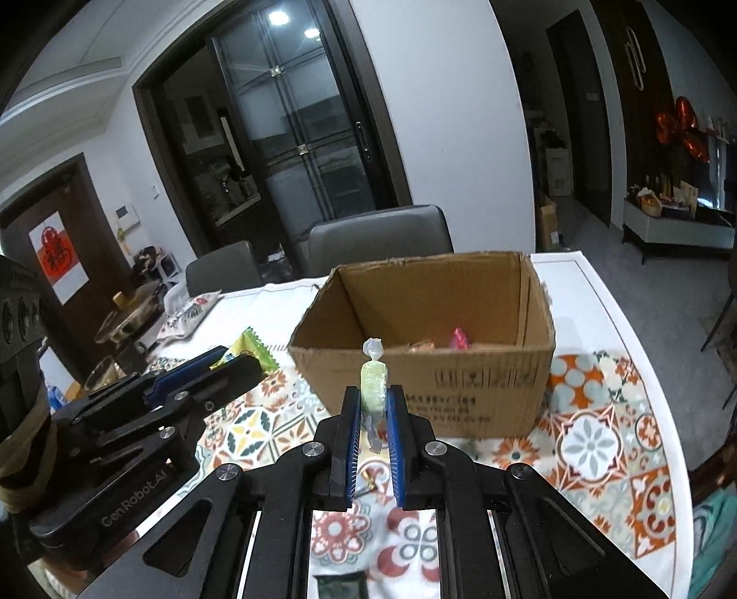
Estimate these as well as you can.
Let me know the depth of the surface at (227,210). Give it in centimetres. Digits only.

260.4

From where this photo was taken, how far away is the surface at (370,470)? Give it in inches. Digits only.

11.4

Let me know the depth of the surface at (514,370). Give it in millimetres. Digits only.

191

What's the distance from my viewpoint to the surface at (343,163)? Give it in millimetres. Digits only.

1309

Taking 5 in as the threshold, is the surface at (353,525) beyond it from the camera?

Yep

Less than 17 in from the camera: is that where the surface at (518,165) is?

Nope

